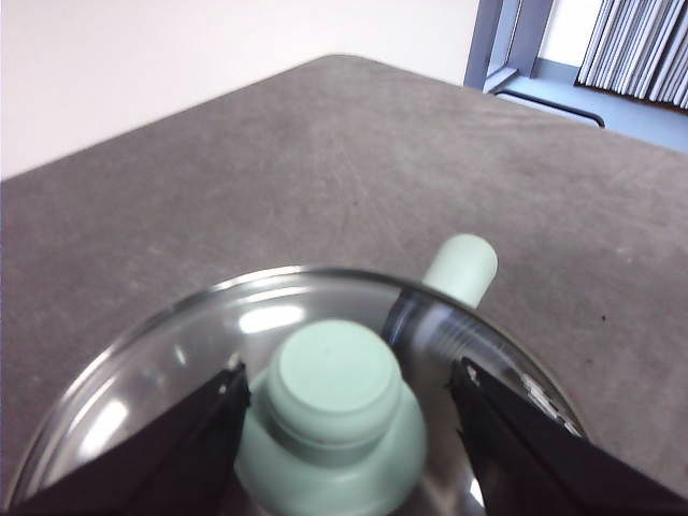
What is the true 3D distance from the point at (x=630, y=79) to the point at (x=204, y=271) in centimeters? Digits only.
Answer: 322.6
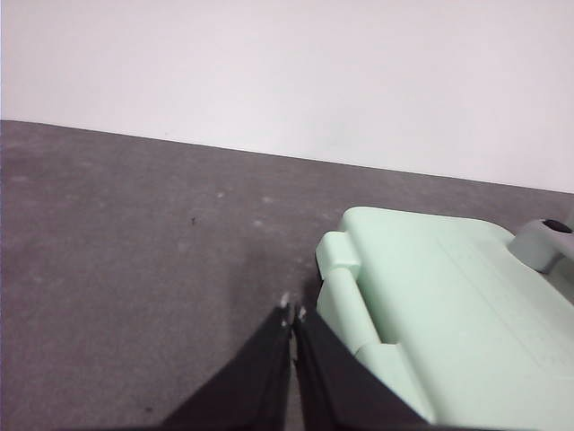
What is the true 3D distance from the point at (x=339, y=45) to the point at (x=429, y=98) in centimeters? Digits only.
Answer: 18.8
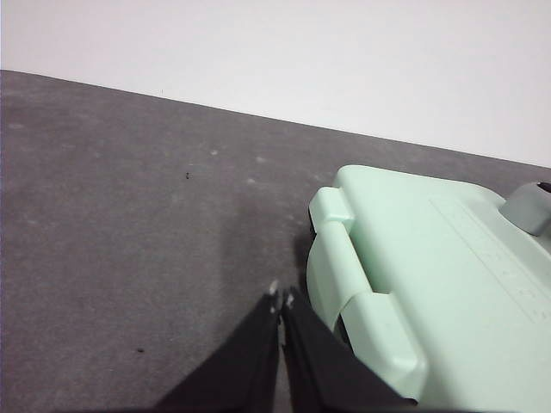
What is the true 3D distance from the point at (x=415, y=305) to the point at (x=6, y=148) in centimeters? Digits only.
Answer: 42.9
